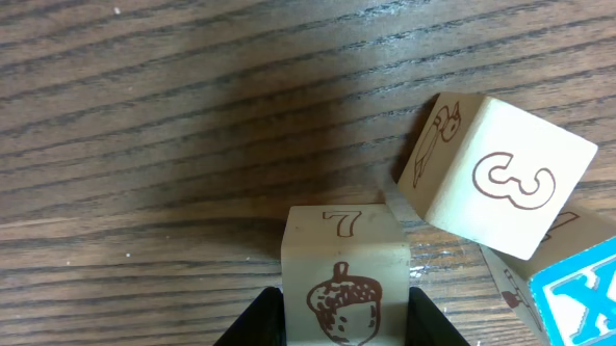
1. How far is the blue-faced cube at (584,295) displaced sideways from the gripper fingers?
6.3cm to the right.
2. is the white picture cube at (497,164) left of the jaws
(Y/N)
N.
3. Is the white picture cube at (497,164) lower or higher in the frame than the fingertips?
Higher.
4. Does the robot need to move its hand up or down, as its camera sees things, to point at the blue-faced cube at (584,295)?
Up.
